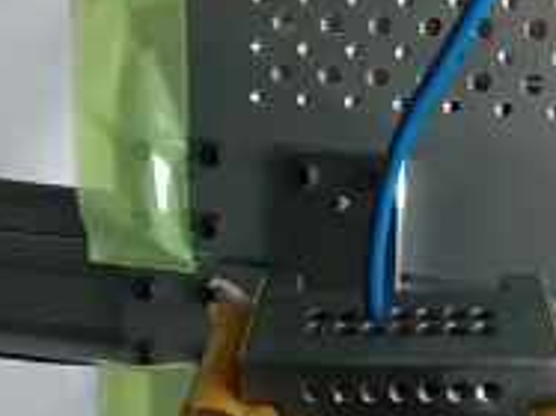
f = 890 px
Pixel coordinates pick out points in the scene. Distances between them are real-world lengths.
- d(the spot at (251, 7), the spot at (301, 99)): 4.2 cm.
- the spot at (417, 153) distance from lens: 34.7 cm.
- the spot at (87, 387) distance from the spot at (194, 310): 6.8 cm.
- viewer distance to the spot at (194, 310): 39.3 cm.
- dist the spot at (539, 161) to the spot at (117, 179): 17.7 cm.
